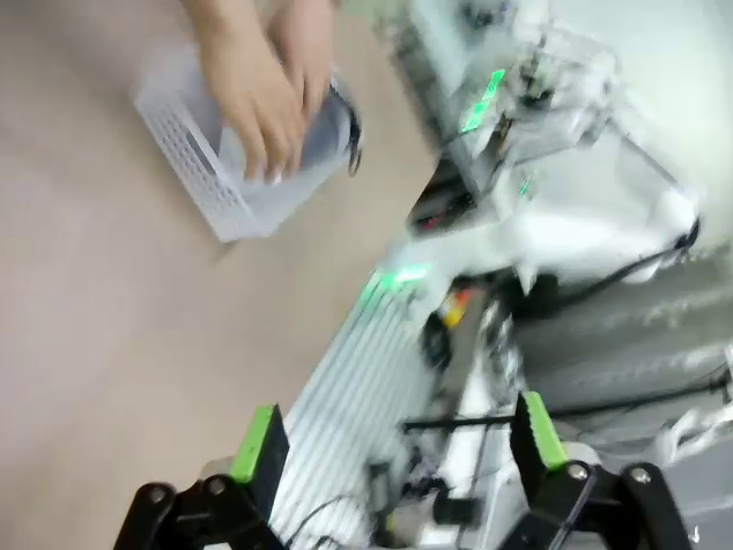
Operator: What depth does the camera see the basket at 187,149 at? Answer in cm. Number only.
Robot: 38.1
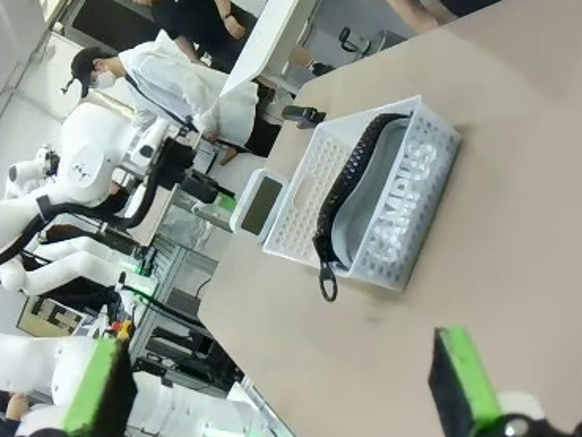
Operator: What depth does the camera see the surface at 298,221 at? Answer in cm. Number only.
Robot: 84.6
